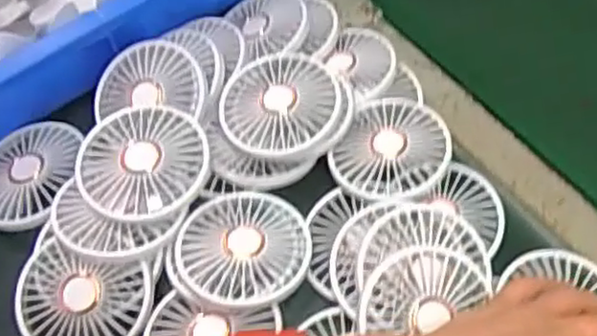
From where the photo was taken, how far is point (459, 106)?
54.5 cm

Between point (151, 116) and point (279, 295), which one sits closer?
point (279, 295)

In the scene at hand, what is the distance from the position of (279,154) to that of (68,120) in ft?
0.582

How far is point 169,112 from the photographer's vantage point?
0.493 metres

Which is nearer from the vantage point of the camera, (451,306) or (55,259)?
(451,306)

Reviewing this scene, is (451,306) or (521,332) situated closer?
(521,332)

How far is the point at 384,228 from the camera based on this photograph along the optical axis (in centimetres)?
43.8

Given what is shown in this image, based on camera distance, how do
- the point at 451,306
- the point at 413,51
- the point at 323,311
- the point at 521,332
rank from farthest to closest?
the point at 413,51, the point at 323,311, the point at 451,306, the point at 521,332

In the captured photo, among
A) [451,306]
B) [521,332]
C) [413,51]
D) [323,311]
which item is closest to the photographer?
[521,332]

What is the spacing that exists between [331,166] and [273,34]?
0.438ft

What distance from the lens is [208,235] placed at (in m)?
0.464

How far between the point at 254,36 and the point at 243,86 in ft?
0.224

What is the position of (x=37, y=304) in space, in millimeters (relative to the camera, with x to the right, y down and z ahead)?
(-169, 89, 465)

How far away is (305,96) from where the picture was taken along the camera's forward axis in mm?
497

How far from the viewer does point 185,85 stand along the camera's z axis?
0.508m

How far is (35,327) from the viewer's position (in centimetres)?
46.4

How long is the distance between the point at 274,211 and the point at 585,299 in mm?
212

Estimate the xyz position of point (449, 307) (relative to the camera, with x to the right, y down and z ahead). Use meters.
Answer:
(0.093, 0.085, 0.412)

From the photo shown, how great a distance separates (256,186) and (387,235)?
0.346 ft

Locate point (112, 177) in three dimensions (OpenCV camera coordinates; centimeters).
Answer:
(-12.5, 0.6, 47.5)

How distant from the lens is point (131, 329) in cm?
45.4

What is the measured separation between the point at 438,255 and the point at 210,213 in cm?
15.7

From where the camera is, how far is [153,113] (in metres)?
0.497
